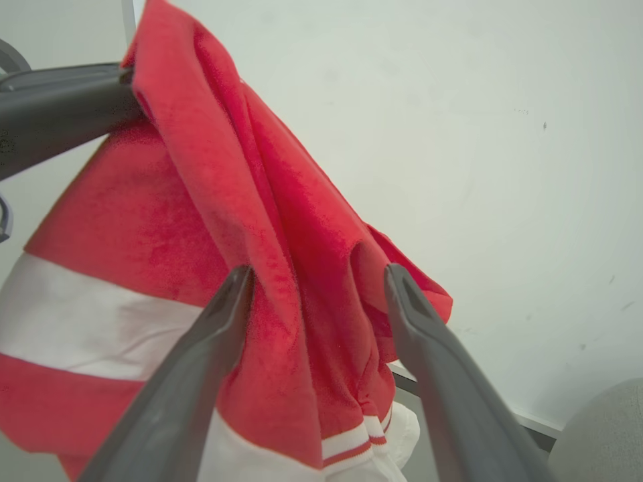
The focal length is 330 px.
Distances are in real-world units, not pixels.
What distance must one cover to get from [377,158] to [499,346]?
42.4 centimetres

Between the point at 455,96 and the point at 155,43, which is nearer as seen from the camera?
the point at 155,43

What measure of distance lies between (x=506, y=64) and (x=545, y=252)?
0.292 m

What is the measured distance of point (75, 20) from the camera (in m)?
0.642

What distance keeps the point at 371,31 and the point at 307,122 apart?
0.199m

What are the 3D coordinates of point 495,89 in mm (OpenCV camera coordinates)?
(260, -228, 492)

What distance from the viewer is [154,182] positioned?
0.120 metres

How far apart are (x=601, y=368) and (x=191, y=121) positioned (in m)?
0.692

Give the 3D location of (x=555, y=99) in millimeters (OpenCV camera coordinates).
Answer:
(330, -200, 454)

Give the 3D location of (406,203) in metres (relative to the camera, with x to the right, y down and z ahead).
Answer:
(0.161, -0.072, 0.618)

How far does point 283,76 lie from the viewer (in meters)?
0.686

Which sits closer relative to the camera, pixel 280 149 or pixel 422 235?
pixel 280 149

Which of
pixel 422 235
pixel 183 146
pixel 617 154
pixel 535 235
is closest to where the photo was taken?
pixel 183 146

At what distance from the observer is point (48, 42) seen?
63.2 centimetres

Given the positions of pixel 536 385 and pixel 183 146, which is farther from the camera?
pixel 536 385

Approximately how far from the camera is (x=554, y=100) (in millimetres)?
456

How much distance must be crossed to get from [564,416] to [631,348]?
17.9 cm

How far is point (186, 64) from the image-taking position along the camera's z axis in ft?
0.333

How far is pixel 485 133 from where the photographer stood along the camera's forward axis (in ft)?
1.691

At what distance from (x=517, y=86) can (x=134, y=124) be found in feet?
1.752

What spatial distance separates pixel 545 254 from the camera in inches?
20.07

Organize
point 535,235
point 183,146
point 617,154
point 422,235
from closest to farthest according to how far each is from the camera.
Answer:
point 183,146
point 617,154
point 535,235
point 422,235

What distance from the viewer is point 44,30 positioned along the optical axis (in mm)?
620
